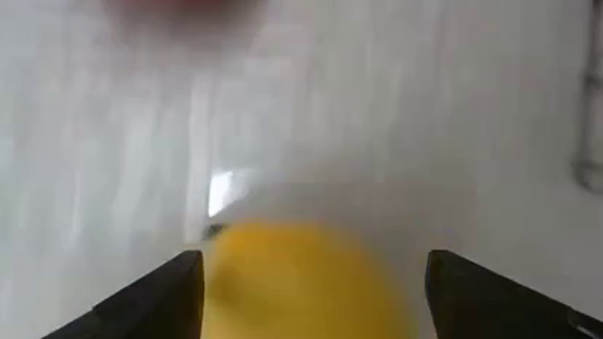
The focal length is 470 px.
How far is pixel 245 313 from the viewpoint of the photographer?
127 millimetres

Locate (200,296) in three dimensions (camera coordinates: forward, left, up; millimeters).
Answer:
(98, 22, -27)

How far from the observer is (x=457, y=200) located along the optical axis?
157 millimetres

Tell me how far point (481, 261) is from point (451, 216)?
1.8cm

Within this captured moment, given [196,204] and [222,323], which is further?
[196,204]

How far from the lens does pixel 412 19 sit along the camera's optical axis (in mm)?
163

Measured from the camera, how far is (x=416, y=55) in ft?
0.529

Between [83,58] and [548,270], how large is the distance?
0.556 ft

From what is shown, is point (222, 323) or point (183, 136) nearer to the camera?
point (222, 323)

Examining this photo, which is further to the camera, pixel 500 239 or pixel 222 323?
pixel 500 239

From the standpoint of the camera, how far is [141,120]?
15.4 cm

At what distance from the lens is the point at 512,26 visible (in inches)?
6.45

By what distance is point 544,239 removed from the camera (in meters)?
0.157

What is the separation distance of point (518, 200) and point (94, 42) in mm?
151

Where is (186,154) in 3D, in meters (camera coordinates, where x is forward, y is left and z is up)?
(0.154, 0.038, 0.005)

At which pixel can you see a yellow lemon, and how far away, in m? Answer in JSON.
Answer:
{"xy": [305, 326], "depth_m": 0.127}

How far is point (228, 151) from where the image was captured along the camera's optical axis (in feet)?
0.508

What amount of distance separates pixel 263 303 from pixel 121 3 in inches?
4.36
